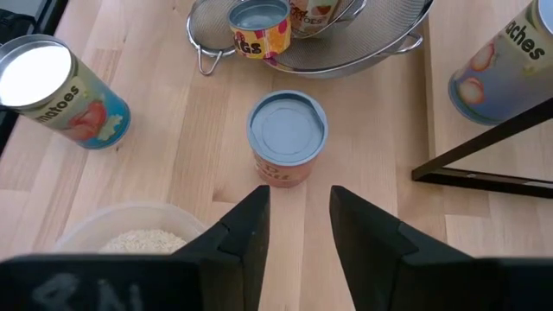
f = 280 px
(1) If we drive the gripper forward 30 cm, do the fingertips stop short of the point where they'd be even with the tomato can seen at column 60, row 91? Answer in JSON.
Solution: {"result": false}
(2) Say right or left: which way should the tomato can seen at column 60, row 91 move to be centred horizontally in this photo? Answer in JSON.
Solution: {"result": "right"}
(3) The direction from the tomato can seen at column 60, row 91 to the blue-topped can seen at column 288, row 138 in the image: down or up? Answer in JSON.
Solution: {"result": "down"}
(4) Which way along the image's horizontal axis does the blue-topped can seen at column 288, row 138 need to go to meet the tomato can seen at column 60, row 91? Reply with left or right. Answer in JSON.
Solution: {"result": "left"}
